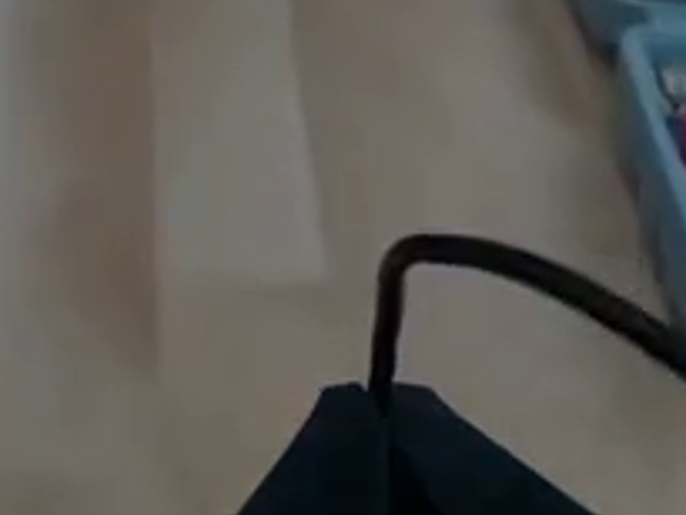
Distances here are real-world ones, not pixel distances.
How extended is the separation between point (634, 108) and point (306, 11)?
10.7 centimetres

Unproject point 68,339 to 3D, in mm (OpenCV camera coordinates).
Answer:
(-64, 19, 249)

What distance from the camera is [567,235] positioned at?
0.981 ft

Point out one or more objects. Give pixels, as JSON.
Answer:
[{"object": "cord", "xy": [670, 359]}]

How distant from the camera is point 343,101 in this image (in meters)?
0.321

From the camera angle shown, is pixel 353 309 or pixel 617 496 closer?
pixel 617 496

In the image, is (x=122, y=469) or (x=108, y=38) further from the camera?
(x=108, y=38)

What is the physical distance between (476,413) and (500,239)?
5.8 cm

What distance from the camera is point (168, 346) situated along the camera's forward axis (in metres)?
0.253

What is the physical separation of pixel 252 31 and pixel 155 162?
0.066m

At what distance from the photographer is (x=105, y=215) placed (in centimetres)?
27.7

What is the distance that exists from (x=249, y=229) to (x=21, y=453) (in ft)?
0.278

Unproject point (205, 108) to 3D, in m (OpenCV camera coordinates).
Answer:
(-0.040, -0.043, 0.309)

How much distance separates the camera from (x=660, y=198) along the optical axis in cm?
28.9

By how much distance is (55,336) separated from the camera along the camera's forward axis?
24.9 cm

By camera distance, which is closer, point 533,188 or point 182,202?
point 182,202

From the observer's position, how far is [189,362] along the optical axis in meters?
0.251

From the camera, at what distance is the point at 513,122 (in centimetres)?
32.7
